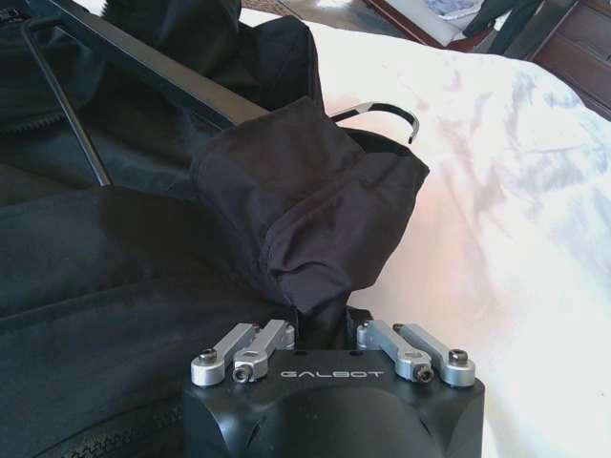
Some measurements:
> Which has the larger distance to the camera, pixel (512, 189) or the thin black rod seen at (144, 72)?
Pixel (512, 189).
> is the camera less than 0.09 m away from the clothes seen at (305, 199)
No.
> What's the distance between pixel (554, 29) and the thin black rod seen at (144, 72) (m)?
3.01 m.
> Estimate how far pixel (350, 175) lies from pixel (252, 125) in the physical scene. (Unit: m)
0.06 m.
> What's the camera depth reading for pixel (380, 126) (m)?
0.48 m.
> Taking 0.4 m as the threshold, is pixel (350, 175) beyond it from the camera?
No.
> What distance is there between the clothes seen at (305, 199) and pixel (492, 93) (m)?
0.83 m.
